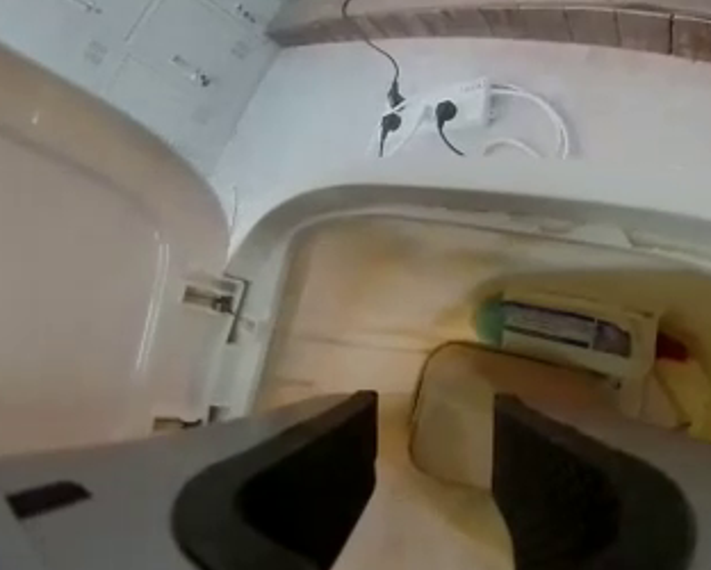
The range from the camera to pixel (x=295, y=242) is 167 millimetres.
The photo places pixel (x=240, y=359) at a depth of 179 millimetres.
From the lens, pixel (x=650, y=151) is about 346 millimetres away.
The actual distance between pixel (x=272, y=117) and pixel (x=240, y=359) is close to 1130 millimetres.
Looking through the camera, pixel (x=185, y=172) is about 141 millimetres away.
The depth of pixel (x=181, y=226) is 152 millimetres.
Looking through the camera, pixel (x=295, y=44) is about 1152 millimetres away.
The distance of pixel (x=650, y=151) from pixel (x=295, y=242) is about 500 millimetres.
